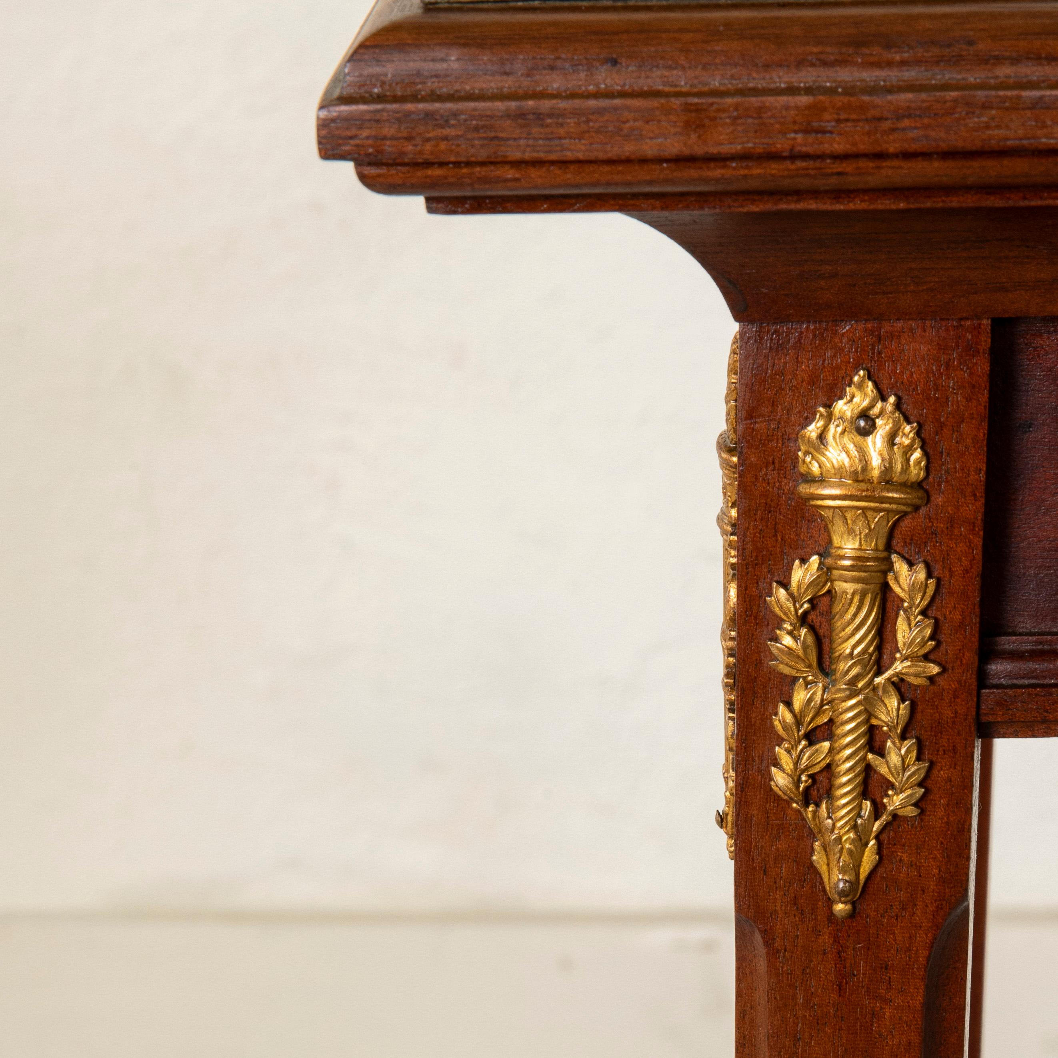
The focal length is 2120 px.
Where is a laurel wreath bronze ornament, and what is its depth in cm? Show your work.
Position in the image: (853, 688)
Edges: (840, 916), (861, 371)
Span in the image = sqrt((861 - 840)^2 + (916 - 371)^2) = 545 px
True span: about 11.5 cm
Depth = focal length * true span / span in the image = 2120 * 11.5 / 545 = 44.7 cm
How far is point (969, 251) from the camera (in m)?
0.421
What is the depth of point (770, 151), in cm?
38.4
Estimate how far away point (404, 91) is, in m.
0.387
